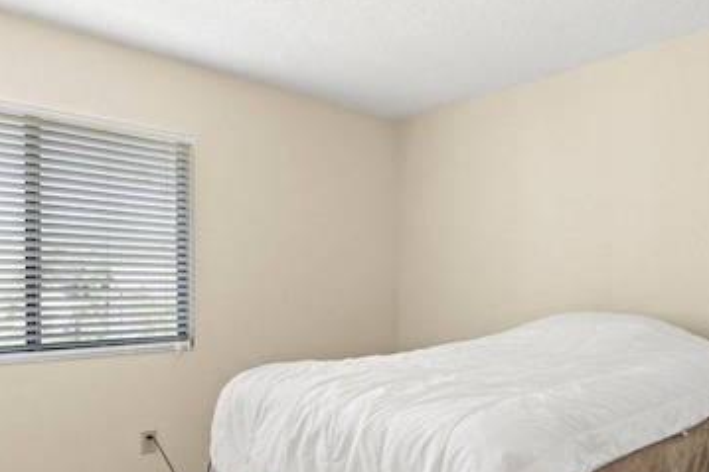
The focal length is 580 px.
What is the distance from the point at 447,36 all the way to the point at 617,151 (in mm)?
1089

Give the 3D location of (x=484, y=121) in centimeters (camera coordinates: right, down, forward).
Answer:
(85, -73, 374)

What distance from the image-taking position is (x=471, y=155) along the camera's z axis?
381 cm

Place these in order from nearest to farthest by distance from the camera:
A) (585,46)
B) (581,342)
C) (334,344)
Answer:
(581,342) < (585,46) < (334,344)

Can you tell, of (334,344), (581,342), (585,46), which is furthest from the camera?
(334,344)

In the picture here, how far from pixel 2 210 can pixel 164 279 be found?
79 centimetres

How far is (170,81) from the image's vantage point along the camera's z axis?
3246 millimetres

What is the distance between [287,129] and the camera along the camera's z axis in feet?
12.2

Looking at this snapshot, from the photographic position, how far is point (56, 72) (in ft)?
9.50

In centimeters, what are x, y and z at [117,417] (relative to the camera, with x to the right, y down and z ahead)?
(-117, 92, 294)

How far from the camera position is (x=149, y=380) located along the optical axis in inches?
120

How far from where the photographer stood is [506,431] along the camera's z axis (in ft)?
4.21

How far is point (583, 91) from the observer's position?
3.21 m

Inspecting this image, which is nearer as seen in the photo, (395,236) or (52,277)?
(52,277)

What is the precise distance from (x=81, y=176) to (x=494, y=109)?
7.79ft

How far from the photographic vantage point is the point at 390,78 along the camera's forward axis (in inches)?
136

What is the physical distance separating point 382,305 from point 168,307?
153cm

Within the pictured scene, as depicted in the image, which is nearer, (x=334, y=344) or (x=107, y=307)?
(x=107, y=307)

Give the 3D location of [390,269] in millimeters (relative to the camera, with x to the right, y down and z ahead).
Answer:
(274, 254, 4213)

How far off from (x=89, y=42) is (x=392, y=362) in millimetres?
2142

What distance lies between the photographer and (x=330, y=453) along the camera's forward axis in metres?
1.58

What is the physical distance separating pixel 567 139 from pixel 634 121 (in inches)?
15.4

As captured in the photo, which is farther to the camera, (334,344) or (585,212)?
(334,344)
